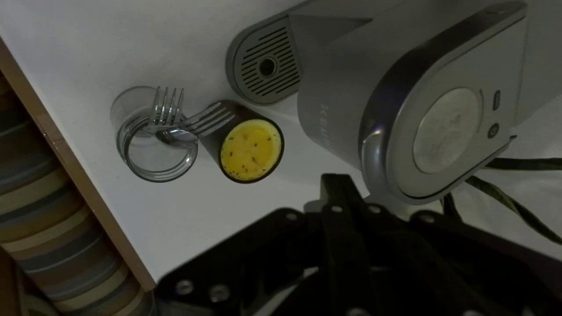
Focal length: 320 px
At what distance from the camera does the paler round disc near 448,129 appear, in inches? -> 8.8
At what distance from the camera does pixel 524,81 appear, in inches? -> 10.5
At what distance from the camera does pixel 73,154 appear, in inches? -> 16.4
